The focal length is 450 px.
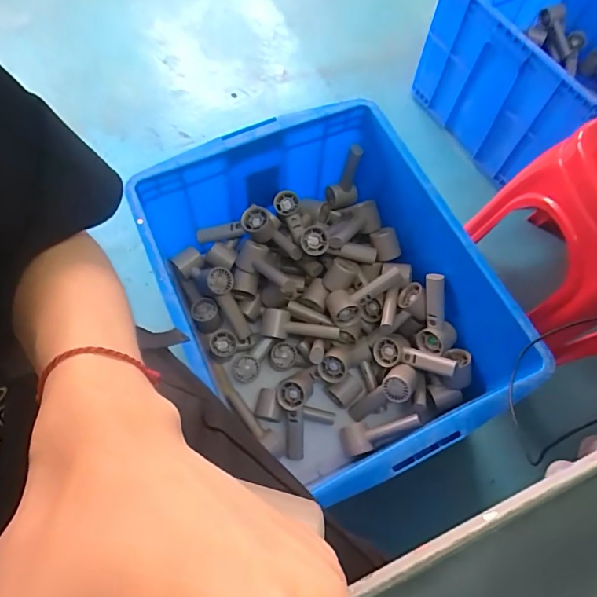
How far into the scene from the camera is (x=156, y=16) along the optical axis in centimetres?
133.4

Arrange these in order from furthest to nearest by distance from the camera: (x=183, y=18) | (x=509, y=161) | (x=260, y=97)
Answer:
(x=183, y=18) → (x=260, y=97) → (x=509, y=161)

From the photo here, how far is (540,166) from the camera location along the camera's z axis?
2.496ft

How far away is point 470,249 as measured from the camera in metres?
0.713

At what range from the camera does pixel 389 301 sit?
855 millimetres

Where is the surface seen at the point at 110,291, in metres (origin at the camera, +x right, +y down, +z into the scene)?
(-0.108, -0.004, 0.257)

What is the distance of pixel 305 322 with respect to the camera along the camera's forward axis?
0.883m

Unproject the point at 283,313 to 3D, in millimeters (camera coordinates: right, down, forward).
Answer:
(-30, 28, 874)

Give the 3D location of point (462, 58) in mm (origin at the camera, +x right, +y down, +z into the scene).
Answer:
(387, -567, 1059)

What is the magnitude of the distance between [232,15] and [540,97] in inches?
35.50

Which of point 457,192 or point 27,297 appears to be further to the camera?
point 457,192

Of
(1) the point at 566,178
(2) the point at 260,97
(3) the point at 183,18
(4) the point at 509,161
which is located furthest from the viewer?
(3) the point at 183,18

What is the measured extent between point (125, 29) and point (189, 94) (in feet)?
1.293

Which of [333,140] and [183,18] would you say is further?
[183,18]

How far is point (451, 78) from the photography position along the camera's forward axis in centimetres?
111.9

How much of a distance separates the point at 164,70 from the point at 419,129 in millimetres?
735

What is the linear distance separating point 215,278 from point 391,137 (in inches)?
16.36

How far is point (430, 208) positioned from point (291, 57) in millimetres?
804

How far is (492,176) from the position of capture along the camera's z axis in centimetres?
112.9

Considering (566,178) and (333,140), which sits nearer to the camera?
(566,178)

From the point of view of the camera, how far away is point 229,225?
2.939ft

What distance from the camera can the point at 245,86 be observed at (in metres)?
1.241

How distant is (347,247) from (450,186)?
0.442 meters
